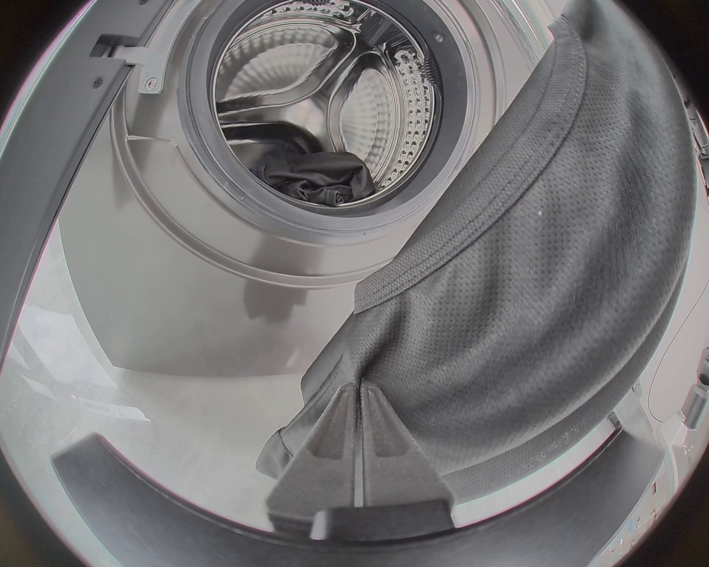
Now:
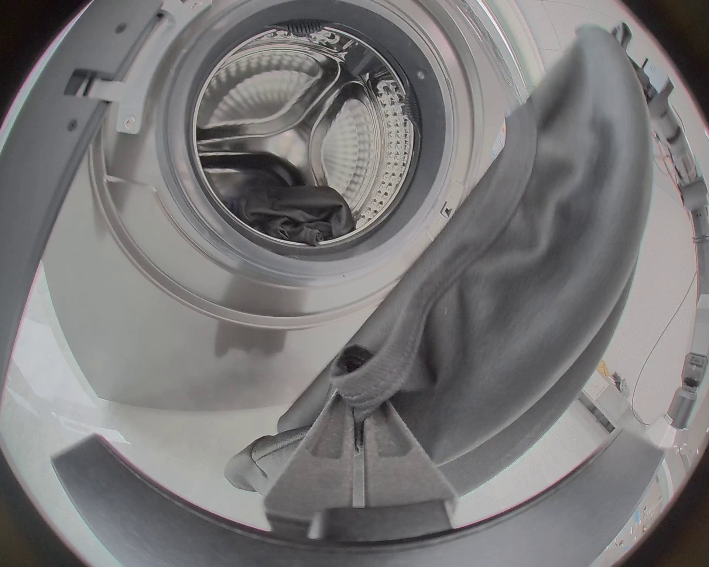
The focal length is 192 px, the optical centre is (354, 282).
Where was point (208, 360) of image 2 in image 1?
[225, 321]
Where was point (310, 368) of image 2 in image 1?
[327, 334]
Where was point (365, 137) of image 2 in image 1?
[384, 108]
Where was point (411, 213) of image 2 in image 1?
[433, 174]
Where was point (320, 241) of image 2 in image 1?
[340, 203]
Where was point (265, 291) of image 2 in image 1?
[285, 247]
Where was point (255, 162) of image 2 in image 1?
[273, 131]
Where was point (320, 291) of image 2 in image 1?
[340, 250]
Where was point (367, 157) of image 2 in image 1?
[386, 128]
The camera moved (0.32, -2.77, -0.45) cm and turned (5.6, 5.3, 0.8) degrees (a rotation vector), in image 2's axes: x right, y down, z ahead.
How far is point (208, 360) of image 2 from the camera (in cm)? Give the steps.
Match in image 1: (225, 321)
Lens distortion: too large to triangulate
Estimated depth ≈ 19.7 cm
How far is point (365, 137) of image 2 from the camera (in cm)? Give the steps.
Match in image 1: (384, 108)
Lens distortion: too large to triangulate
Estimated depth ≈ 44.3 cm
